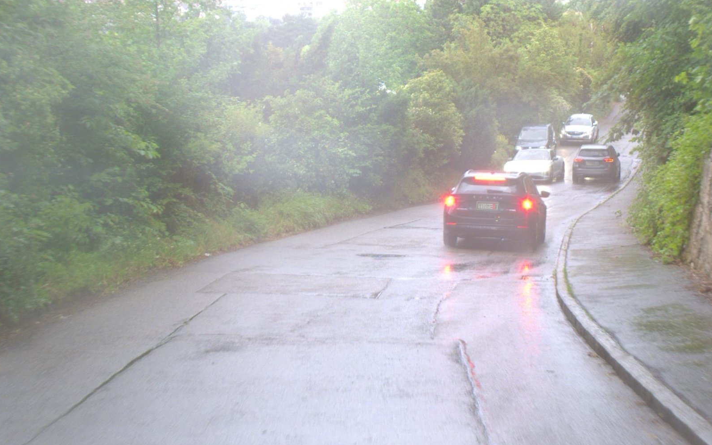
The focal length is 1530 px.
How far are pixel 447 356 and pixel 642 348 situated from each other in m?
1.66

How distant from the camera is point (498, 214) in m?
27.4

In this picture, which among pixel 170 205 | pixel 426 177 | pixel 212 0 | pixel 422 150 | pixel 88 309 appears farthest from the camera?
pixel 426 177

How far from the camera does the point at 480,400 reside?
34.5 feet

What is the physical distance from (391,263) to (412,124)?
1667 cm

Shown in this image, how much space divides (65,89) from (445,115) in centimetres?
2901

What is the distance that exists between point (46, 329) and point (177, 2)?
12.7 meters

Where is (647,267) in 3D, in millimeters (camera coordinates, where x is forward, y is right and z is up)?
(21515, 4100, -636)

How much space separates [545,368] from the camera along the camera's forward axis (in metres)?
12.1

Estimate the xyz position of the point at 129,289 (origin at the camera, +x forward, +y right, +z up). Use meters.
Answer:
(19.20, -2.85, -0.83)

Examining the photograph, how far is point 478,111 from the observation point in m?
55.9

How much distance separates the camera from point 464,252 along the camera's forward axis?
27.6 metres

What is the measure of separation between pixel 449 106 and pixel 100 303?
32973 mm

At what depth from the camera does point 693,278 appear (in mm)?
19026

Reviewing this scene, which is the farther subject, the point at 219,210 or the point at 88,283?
the point at 219,210

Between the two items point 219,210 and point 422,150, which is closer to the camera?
point 219,210

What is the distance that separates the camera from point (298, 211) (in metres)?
31.2

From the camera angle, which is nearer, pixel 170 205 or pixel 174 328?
pixel 174 328

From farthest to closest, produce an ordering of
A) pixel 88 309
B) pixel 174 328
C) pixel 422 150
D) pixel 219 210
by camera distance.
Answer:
pixel 422 150, pixel 219 210, pixel 88 309, pixel 174 328

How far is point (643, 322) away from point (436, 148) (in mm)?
31683

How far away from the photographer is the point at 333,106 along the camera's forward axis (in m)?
35.0

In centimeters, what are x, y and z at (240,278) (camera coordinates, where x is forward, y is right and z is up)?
(2143, -161, -78)

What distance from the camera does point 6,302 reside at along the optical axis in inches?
547
